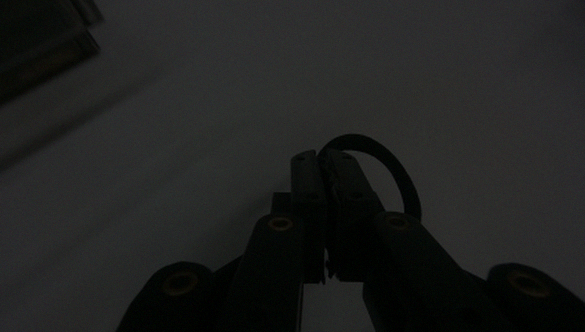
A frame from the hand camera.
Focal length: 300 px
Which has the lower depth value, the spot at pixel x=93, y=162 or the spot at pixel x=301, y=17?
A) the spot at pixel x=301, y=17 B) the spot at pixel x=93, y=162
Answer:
B) the spot at pixel x=93, y=162
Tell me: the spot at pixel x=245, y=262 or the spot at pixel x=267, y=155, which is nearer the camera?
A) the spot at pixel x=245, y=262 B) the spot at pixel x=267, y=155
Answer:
A) the spot at pixel x=245, y=262
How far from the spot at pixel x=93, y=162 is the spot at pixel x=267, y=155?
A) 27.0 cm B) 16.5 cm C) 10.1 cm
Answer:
C) 10.1 cm
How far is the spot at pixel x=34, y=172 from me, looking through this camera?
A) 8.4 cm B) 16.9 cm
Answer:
B) 16.9 cm
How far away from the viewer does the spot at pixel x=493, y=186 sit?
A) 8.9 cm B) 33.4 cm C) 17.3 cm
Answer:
C) 17.3 cm
